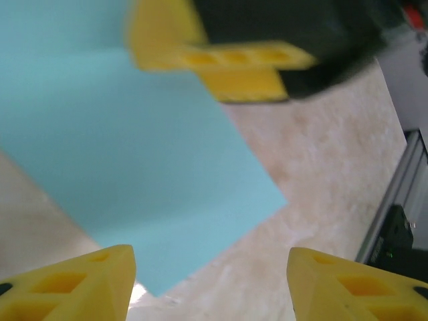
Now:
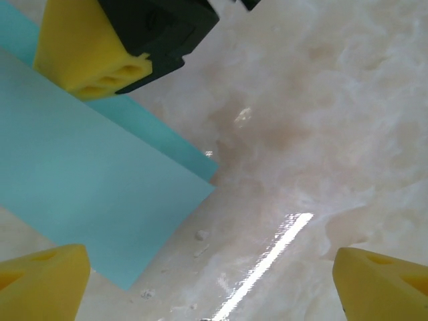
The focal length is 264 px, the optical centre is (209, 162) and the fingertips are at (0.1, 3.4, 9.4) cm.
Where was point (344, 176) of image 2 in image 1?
[305, 212]
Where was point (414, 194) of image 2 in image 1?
[334, 232]
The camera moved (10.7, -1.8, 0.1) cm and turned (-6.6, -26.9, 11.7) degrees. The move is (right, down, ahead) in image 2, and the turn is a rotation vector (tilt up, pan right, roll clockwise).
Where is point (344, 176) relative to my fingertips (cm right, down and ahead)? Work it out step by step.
Same point in image 1: (305, 212)
Lens distortion: small
With the camera's turn undone = (305, 212) rotated by (6.6, 26.9, -11.7) degrees = (497, 150)
Shift in x = 497 - 344 = 153 px
Pixels from centre = 497 - 209 = 288 px
Depth = (focal length * move right - pixels from centre * move ahead) / shift = (264 * 10.7 - 288 * 0.1) / 153 = (2824.8 - 28.8) / 153 = 2796 / 153 = 18.3 cm
Right of the camera = (x - centre x) * depth / focal length = (344 - 209) * 18.3 / 264 = 9.4 cm
Down from the camera = (y - centre y) * depth / focal length = (176 - 162) * 18.3 / 264 = 1.0 cm
From the fingertips = (right, down, depth) - fingertips = (9.4, 1.0, 18.3) - (0.1, 3.4, 9.4) = (9.3, -2.4, 8.9) cm
Would closing now pinch that exact spot? no
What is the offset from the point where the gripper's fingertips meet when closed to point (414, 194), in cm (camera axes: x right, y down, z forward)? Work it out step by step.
Same point in image 1: (334, 232)
Lens distortion: small
With the camera's turn undone = (334, 232) rotated by (6.6, 26.9, -11.7) degrees = (559, 170)
Shift in x = 559 - 414 = 145 px
Pixels from centre = 559 - 209 = 350 px
Depth = (focal length * move right - pixels from centre * move ahead) / shift = (264 * 10.7 - 350 * 0.1) / 145 = (2824.8 - 35) / 145 = 2789.8 / 145 = 19.2 cm
Right of the camera: about 15.1 cm
Down from the camera: about 2.4 cm
From the fingertips = (right, down, depth) - fingertips = (15.1, 2.4, 19.2) - (0.1, 3.4, 9.4) = (15.0, -1.0, 9.8) cm
Would closing now pinch that exact spot? no
